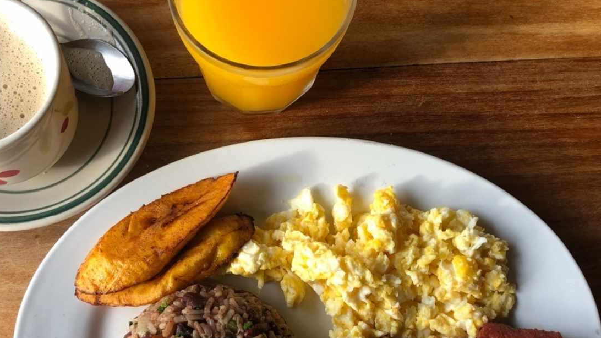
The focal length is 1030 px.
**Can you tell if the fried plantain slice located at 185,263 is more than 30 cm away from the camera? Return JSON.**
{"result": true}

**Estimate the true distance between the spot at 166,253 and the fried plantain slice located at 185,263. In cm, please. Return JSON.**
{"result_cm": 1.4}

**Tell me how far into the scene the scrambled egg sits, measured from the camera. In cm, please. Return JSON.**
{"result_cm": 53.0}

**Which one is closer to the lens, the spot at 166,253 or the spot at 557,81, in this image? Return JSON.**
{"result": "spot at 166,253"}

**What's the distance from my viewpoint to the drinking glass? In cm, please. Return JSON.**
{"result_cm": 51.3}

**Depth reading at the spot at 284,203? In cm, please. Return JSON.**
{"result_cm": 55.5}

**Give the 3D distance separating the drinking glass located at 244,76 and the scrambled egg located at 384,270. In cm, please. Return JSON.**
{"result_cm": 12.2}

